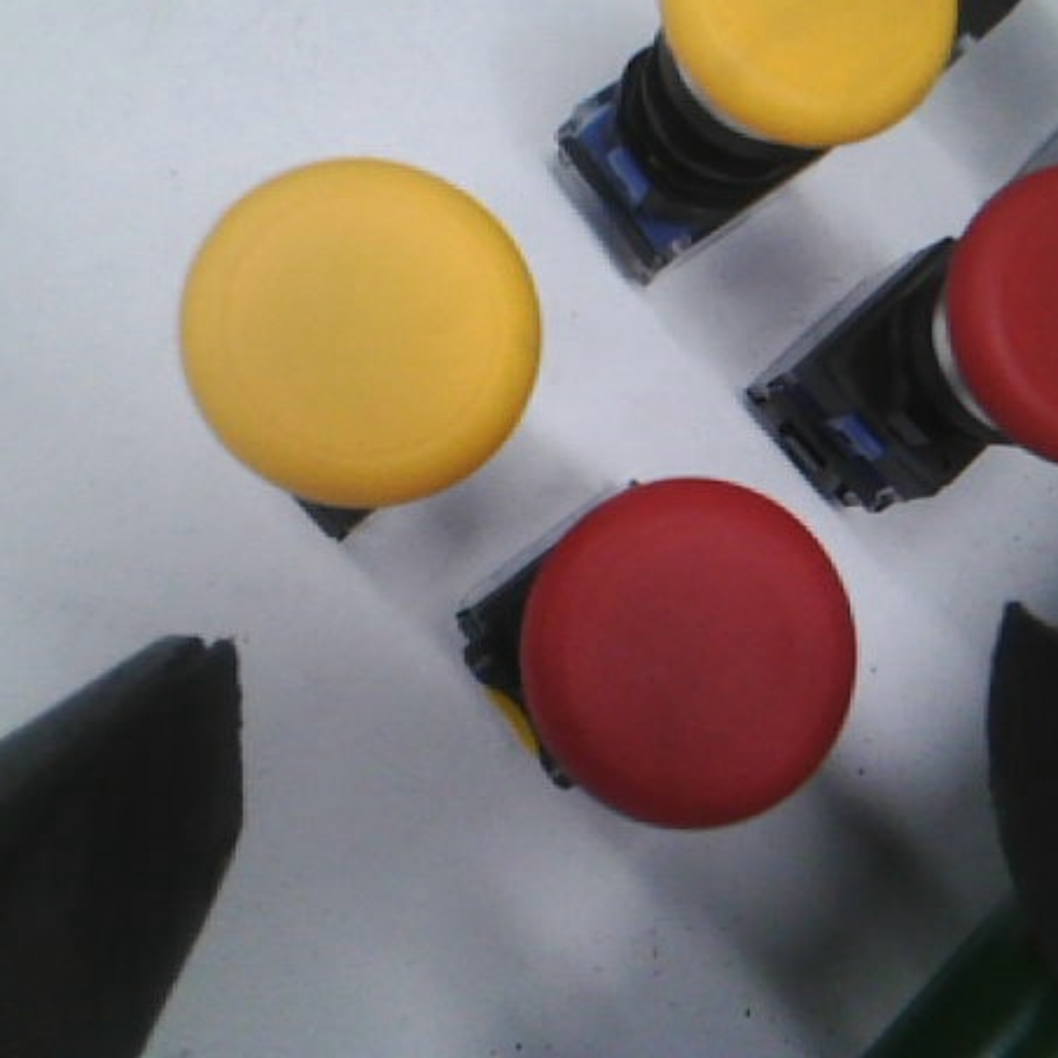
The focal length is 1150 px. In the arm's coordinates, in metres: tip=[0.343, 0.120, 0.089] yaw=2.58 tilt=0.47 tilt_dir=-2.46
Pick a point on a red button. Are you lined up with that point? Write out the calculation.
Red button: pixel (687, 620)
Where the gripper would land: (599, 762)
Gap right in the image ≈ 0.010 m
Gap up in the image ≈ 0.016 m
Image right, in the arm's axes = (cos(yaw), sin(yaw)) = (cos(2.58), sin(2.58)) = (-0.846, 0.533)
Image up, in the arm's axes = (-sin(yaw), cos(yaw)) = (-0.533, -0.846)
Move = gap right · image right + gap up · image up = 0.010 · (-0.846, 0.533) + 0.016 · (-0.533, -0.846) = (-0.017, -0.008) m
New position = tip + move = (0.343, 0.120) + (-0.017, -0.008) = (0.326, 0.112) m
Length of the move = √((-0.017)² + (-0.008)²) = 0.019 m
Lined up (within 0.02 m)? 0.019 < 0.02, so yes
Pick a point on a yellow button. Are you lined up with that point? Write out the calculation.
Yellow button: pixel (360, 316)
Where the gripper would land: (599, 762)
Gap right in the image ≈ -0.028 m
Gap up in the image ≈ 0.048 m
Image right, in the arm's axes = (cos(yaw), sin(yaw)) = (cos(2.58), sin(2.58)) = (-0.846, 0.533)
Image up, in the arm's axes = (-sin(yaw), cos(yaw)) = (-0.533, -0.846)
Move = gap right · image right + gap up · image up = -0.028 · (-0.846, 0.533) + 0.048 · (-0.533, -0.846) = (-0.002, -0.056) m
New position = tip + move = (0.343, 0.120) + (-0.002, -0.056) = (0.341, 0.064) m
Length of the move = √((-0.002)² + (-0.056)²) = 0.056 m
Lined up (within 0.02 m)? 0.056 ≥ 0.02, so no
